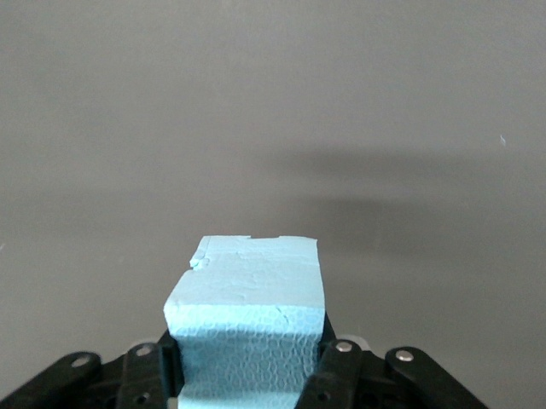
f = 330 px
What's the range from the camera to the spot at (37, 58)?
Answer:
15 inches
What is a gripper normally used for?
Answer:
It is used to grasp and hold objects.
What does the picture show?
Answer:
A black gripper holds a light blue foam-like block above a plain grey surface.
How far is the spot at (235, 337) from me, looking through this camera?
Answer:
5 inches
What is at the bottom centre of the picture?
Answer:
A light blue foam-like block
